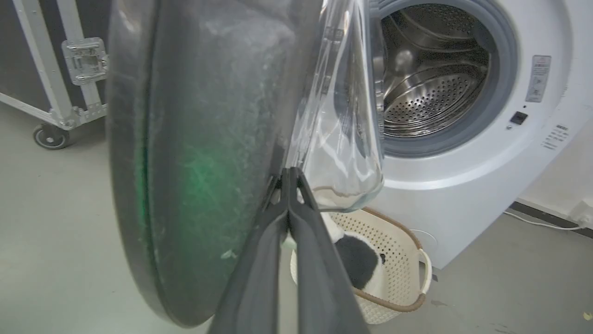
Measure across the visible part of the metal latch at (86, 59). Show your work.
True size: about 12.5 cm
Opposite edges: (81, 39), (92, 82)
Apparent size = sqrt((92 - 81)^2 + (82 - 39)^2) = 44 px
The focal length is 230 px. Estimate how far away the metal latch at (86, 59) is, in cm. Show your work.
Distance = focal length * true size / apparent size = 230 * 12.5 / 44 = 65.3 cm
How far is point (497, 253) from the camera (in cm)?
76.5
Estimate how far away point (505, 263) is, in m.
0.74
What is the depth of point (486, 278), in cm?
67.9
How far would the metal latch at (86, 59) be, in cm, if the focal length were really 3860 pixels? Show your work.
Distance = focal length * true size / apparent size = 3860 * 12.5 / 44 = 1096.6 cm
